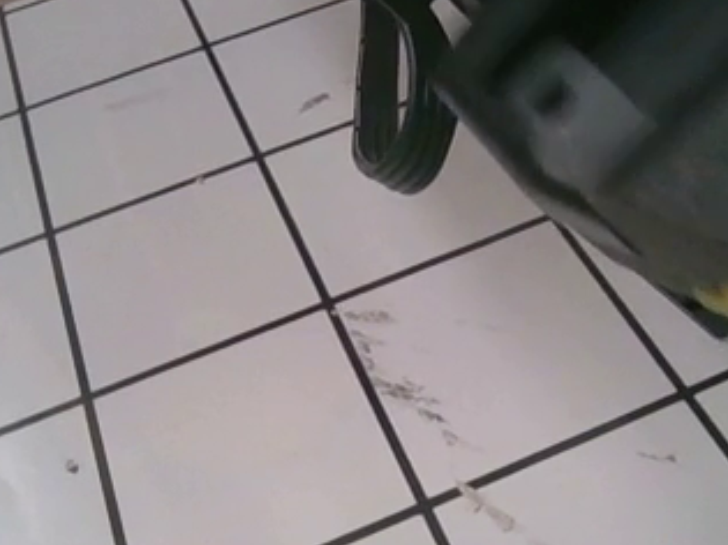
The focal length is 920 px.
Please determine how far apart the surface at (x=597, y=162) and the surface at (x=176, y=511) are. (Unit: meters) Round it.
~0.28 m
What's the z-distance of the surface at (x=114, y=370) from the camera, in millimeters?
~361 mm
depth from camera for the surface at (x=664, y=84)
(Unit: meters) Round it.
~0.06 m
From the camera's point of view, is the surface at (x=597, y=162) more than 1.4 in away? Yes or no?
Yes
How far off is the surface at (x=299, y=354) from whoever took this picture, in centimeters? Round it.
~35 cm
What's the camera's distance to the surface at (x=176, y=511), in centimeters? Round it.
~31 cm
